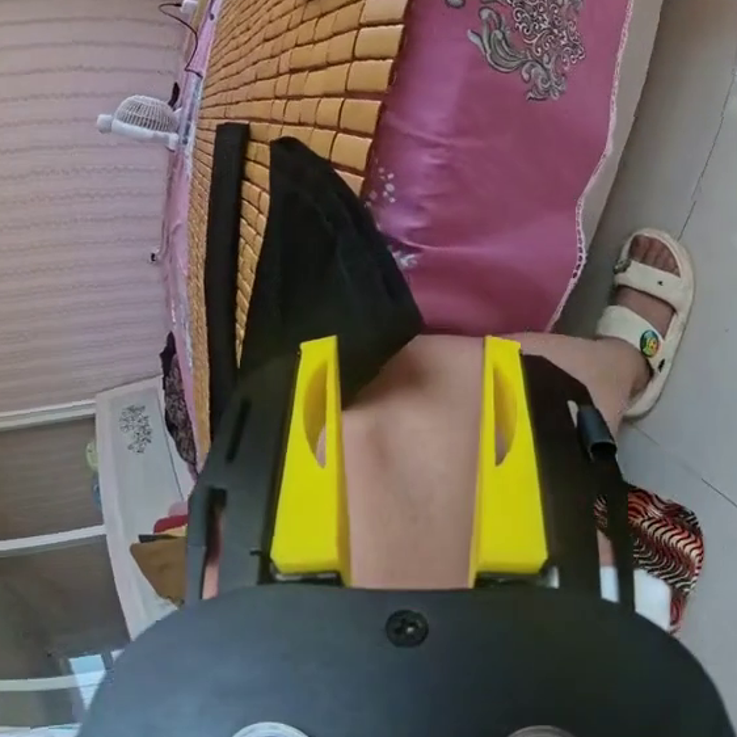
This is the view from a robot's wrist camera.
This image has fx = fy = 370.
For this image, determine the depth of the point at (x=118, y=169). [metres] 1.509
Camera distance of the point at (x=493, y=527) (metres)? 0.064
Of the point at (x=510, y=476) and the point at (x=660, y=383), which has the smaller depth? point at (x=510, y=476)
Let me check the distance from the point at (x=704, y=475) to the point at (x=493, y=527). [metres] 0.642
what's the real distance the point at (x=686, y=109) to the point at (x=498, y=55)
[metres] 0.479
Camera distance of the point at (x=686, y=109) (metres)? 0.334
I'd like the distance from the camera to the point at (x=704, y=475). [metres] 0.421
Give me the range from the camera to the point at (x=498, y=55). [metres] 0.172
